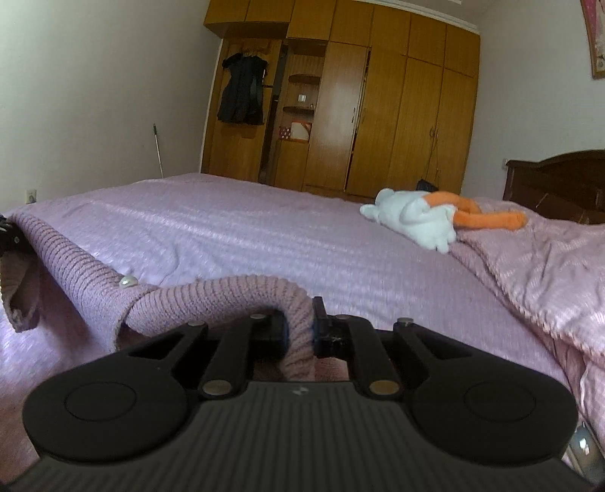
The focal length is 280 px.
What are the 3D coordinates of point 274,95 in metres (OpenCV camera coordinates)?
(-0.360, -1.768, 3.223)

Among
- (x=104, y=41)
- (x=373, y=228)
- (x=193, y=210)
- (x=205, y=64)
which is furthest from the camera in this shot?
(x=205, y=64)

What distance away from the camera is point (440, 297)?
1.954 feet

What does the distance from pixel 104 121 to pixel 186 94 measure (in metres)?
1.332

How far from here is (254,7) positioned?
2479 mm

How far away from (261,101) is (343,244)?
294.8cm

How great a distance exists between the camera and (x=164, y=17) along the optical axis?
1985mm

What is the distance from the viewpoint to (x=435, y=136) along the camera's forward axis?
2.638 meters

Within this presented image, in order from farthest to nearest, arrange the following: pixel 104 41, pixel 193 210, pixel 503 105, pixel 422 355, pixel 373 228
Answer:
pixel 503 105 > pixel 104 41 > pixel 373 228 > pixel 193 210 > pixel 422 355

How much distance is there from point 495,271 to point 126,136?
2.848m

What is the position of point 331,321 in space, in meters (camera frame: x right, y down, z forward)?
(0.010, 0.031, 0.103)

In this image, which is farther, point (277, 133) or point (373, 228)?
point (277, 133)

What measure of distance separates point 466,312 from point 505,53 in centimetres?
281.5

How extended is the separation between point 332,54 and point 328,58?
67 mm

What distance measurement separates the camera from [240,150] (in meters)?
3.470

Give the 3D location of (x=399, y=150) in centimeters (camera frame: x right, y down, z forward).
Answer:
(97.8, -91.0, 272.3)

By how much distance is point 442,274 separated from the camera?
0.732m

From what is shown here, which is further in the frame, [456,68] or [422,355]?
[456,68]

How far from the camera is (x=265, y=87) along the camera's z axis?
10.408 feet

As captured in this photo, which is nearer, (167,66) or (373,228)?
(373,228)

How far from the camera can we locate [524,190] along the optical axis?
1.540m

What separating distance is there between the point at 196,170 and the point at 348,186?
2.081m

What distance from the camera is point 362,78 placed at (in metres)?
2.583
